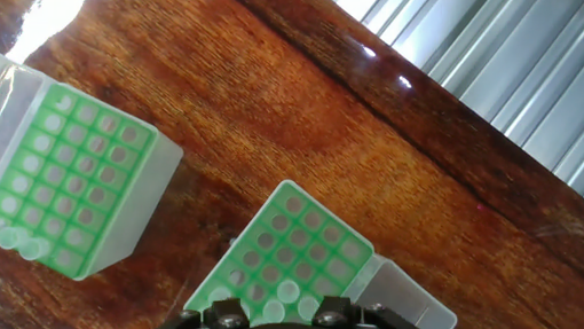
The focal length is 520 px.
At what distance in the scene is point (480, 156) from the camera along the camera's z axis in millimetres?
542

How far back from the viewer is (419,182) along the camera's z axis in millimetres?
539

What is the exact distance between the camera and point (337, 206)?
21.09 inches

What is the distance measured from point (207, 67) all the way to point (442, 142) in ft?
0.85

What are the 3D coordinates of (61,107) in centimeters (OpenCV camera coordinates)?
(-18.0, -4.5, 40.4)

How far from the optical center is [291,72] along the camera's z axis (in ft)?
1.79

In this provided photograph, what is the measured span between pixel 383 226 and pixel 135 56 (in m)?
0.31

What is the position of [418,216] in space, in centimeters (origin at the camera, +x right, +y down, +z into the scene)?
(13.1, 5.3, 53.7)

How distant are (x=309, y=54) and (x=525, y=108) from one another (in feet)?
0.77

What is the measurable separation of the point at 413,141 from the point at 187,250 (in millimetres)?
261

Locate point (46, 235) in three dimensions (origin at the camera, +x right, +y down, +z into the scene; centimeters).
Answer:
(-18.6, 5.4, 39.4)

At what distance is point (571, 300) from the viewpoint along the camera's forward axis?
533 mm

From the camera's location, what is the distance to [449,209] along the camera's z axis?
1.764ft

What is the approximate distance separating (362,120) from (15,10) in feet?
1.26

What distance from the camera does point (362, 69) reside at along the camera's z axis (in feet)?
1.79

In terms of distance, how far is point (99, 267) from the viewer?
415 mm

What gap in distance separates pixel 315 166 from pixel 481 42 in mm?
220

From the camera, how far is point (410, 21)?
0.55 metres
